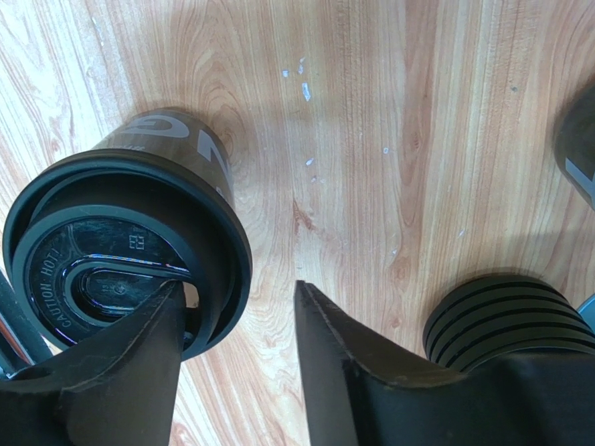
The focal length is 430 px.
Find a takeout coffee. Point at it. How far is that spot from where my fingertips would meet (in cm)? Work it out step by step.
Where the fingertips would meet: pixel (238, 289), depth ≈ 14.9 cm
Takeout coffee: pixel (119, 252), depth ≈ 13.3 cm
Forward = object depth - fingertip depth = 13.3 - 14.9 = -1.6 cm
Right of the fingertips ≈ -3.7 cm
Down from the fingertips ≈ -1.3 cm
Total distance = sqrt(forward^2 + right^2 + down^2) = sqrt((-1.6)^2 + (-3.7)^2 + (-1.3)^2) = 4.2 cm
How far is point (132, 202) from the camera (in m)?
0.124
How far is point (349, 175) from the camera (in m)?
0.239
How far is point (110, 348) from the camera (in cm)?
8.7
